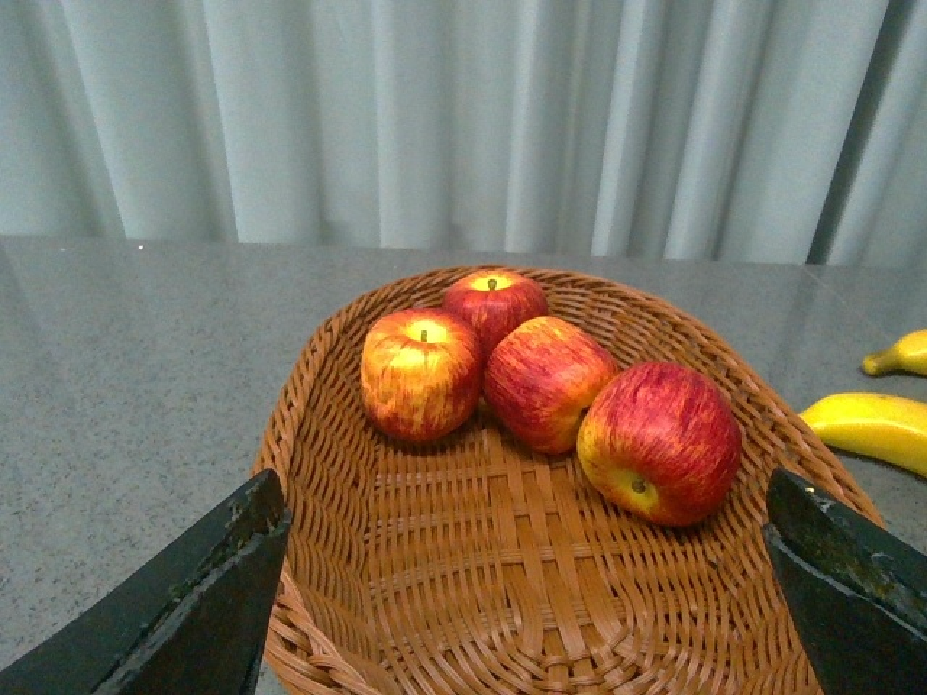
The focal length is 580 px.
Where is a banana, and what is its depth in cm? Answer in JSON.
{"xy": [879, 426], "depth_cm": 33.6}
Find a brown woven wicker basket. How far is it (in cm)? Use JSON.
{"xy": [461, 563], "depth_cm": 25.4}
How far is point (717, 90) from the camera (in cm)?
56.6
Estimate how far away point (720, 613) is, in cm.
23.3
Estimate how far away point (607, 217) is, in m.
0.641
